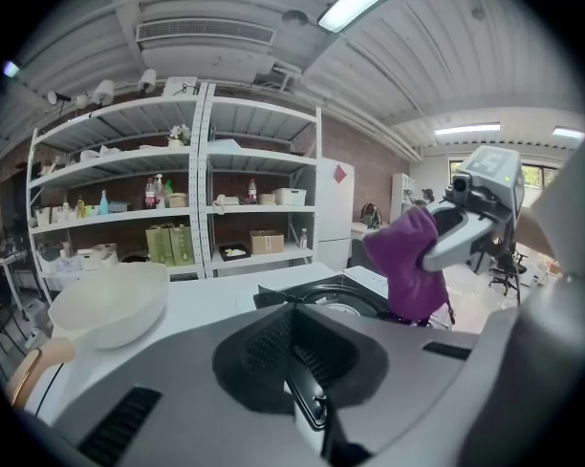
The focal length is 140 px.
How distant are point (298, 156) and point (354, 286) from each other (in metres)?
1.178

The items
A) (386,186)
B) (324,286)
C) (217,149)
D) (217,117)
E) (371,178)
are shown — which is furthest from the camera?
(386,186)

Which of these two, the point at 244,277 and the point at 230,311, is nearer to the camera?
the point at 230,311

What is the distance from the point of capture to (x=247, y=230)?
1.704m

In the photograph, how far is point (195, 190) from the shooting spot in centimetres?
84.9

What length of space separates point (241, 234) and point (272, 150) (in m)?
1.124

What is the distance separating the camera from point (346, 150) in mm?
2168

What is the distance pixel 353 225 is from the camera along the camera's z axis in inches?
84.84

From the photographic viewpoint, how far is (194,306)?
0.301m

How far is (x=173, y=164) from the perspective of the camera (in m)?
1.003

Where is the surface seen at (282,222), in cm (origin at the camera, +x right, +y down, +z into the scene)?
(-13.1, -15.1, 187.5)

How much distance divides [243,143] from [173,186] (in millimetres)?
920

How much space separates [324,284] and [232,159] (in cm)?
121.5

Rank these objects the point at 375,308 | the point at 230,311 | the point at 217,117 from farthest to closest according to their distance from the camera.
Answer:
the point at 217,117 → the point at 230,311 → the point at 375,308

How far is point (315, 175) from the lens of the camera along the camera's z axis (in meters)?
1.255

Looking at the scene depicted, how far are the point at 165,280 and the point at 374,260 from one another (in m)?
0.433

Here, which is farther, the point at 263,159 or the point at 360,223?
the point at 360,223

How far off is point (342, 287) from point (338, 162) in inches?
57.54

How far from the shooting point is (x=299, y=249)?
1.396m

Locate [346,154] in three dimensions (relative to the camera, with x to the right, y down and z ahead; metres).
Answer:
(0.911, -1.339, 2.181)

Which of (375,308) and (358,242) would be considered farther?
(358,242)

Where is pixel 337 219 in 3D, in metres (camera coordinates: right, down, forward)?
(0.493, -0.157, 1.528)

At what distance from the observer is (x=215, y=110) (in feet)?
2.950
